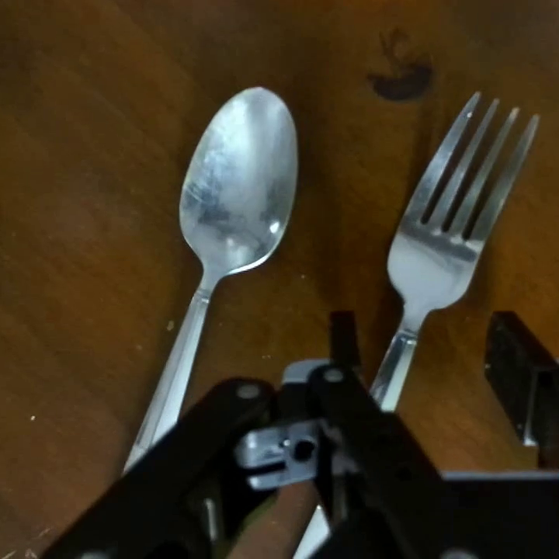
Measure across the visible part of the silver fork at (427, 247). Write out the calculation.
Real size: about 2.7 cm
Edges: (396, 234), (475, 269)
Size in pixels = sqrt((475 - 396)^2 + (269 - 234)^2) = 86 px
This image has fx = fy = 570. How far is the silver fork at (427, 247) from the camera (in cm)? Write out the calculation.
Distance from the camera = focal length * real size / size in pixels = 570 * 2.7 / 86 = 17.9 cm
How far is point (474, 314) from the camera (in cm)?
18.3
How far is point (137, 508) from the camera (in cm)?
8.6
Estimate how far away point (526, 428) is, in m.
0.139
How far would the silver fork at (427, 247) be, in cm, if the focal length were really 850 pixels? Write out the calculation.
Distance from the camera = focal length * real size / size in pixels = 850 * 2.7 / 86 = 26.7 cm
